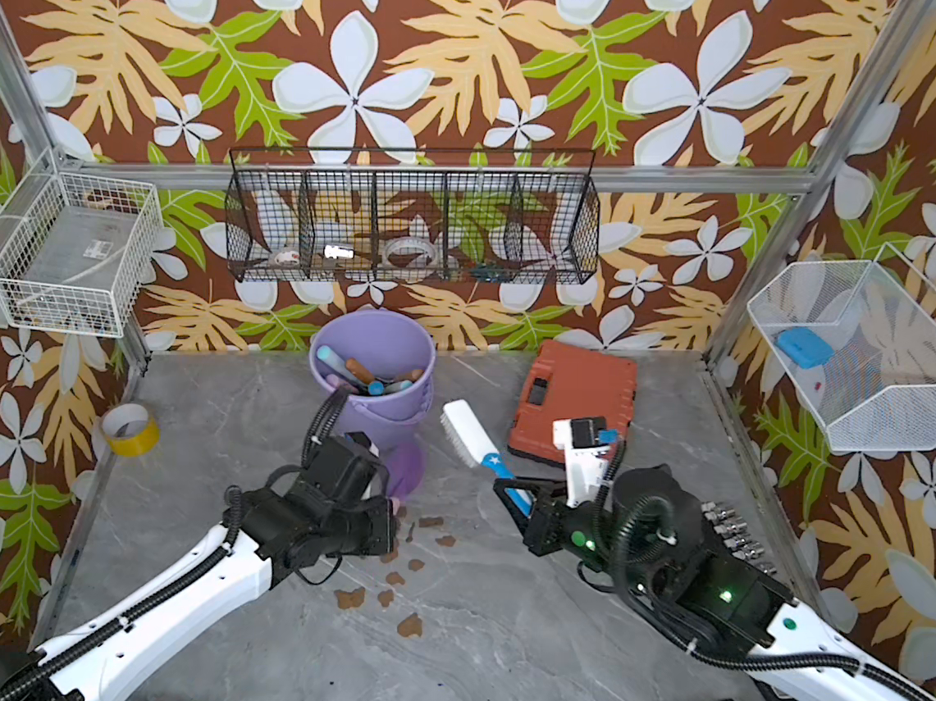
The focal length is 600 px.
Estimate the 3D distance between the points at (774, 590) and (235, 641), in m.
0.683
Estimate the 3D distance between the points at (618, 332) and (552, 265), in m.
0.234
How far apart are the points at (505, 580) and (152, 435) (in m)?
0.658
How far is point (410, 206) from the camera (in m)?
0.975
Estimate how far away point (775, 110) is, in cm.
87.6
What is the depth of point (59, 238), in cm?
88.2
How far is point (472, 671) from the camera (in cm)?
84.7
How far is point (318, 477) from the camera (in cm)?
60.1
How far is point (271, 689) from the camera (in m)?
0.838
